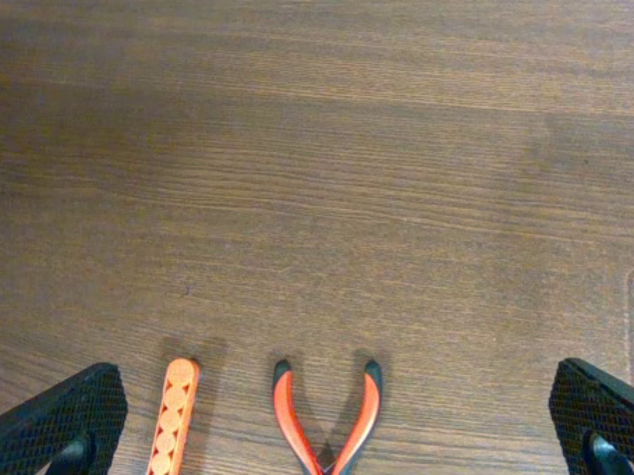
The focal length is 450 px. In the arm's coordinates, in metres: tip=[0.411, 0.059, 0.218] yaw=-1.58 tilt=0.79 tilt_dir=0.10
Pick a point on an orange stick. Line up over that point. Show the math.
Orange stick: pixel (183, 371)
Where the gripper would land: (376, 382)
Error right in the picture ~ -0.128 m
Error up in the picture ~ 0.006 m
Picture right, in the arm's axes = (cos(yaw), sin(yaw)) = (cos(-1.58), sin(-1.58)) = (-0.009, -1.000)
Picture up, in the arm's axes = (-sin(yaw), cos(yaw)) = (1.000, -0.009)
Move = error right * picture right + error up * picture up = -0.128 * (-0.009, -1.000) + 0.006 * (1.000, -0.009) = (0.007, 0.128) m
Target = tip + move = (0.411, 0.059) + (0.007, 0.128) = (0.418, 0.187) m
Length of the move = sqrt(0.007**2 + 0.128**2) = 0.128 m
Lined up already (within 0.02 m)? 0.128 >= 0.02, so no
